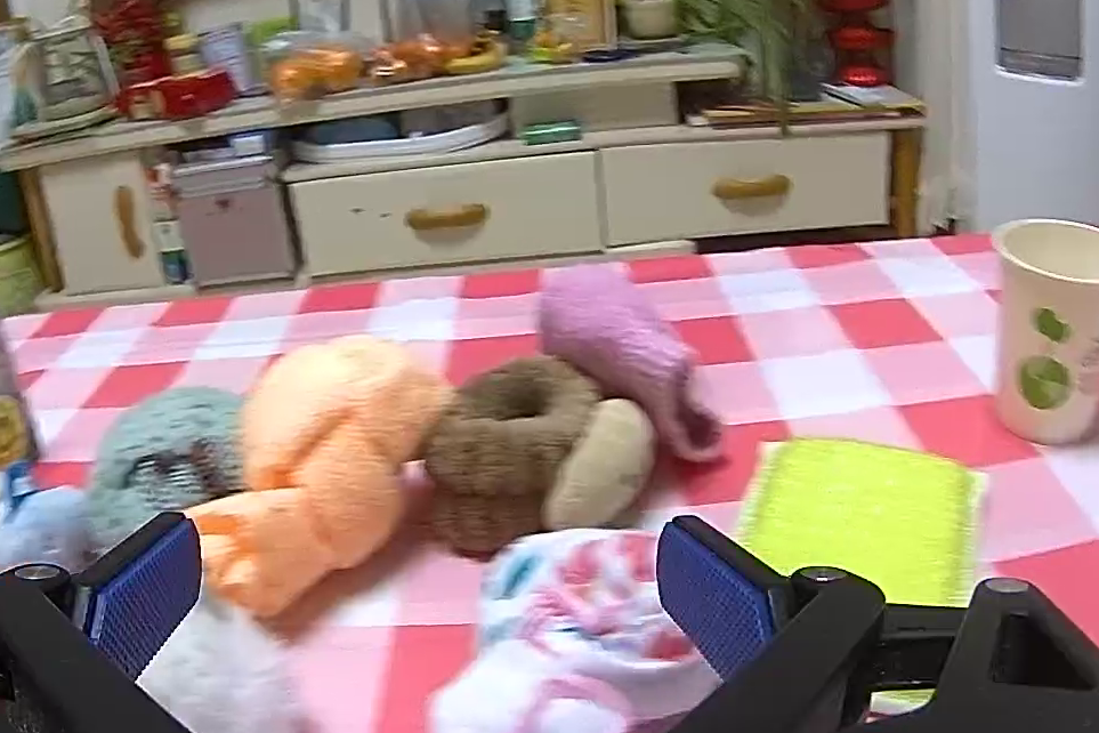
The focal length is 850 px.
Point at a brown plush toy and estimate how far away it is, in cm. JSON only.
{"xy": [527, 452], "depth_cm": 28.1}
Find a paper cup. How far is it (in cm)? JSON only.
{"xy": [1066, 292], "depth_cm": 25.5}
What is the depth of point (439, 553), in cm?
30.3
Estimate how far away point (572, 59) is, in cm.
134.4
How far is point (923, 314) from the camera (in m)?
0.41
